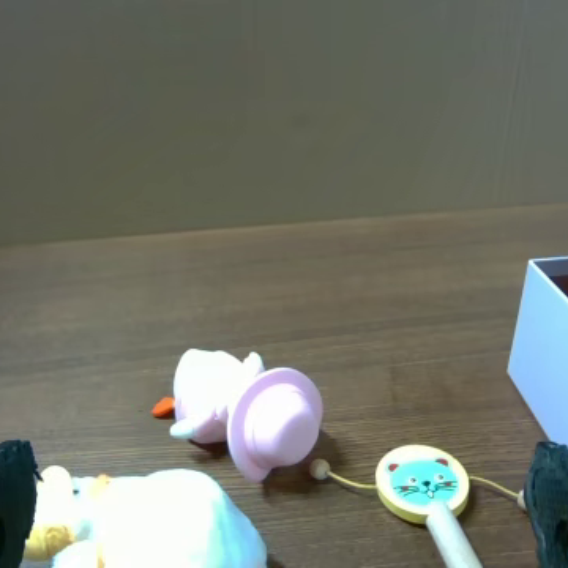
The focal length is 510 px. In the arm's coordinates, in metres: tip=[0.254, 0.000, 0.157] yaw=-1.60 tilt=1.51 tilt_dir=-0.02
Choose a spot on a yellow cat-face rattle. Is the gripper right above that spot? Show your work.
Yellow cat-face rattle: at (423, 483)
Where the gripper would land: below the image
Error right in the image ≈ 0.066 m
Error up in the image ≈ 0.124 m
Image right, in the arm's axes = (cos(yaw), sin(yaw)) = (cos(-1.60), sin(-1.60)) = (-0.029, -1.000)
Image up, in the arm's axes = (-sin(yaw), cos(yaw)) = (1.000, -0.029)
Move = error right * image right + error up * image up = 0.066 * (-0.029, -1.000) + 0.124 * (1.000, -0.029) = (0.122, -0.070) m
Goal = tip + move = (0.254, 0.000) + (0.122, -0.070) = (0.376, -0.070) m
Distance to move = sqrt(0.122^2 + (-0.070)^2) = 0.141 m
Lined up (within 0.02 m)? 0.141 >= 0.02, so no
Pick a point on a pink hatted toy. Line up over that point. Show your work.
Pink hatted toy: at (250, 414)
Where the gripper would land: below the image
Error right in the image ≈ -0.026 m
Error up in the image ≈ 0.141 m
Image right, in the arm's axes = (cos(yaw), sin(yaw)) = (cos(-1.60), sin(-1.60)) = (-0.029, -1.000)
Image up, in the arm's axes = (-sin(yaw), cos(yaw)) = (1.000, -0.029)
Move = error right * image right + error up * image up = -0.026 * (-0.029, -1.000) + 0.141 * (1.000, -0.029) = (0.142, 0.022) m
Goal = tip + move = (0.254, 0.000) + (0.142, 0.022) = (0.396, 0.022) m
Distance to move = sqrt(0.142^2 + 0.022^2) = 0.144 m
Lined up before moving (within 0.02 m)? 0.144 >= 0.02, so no
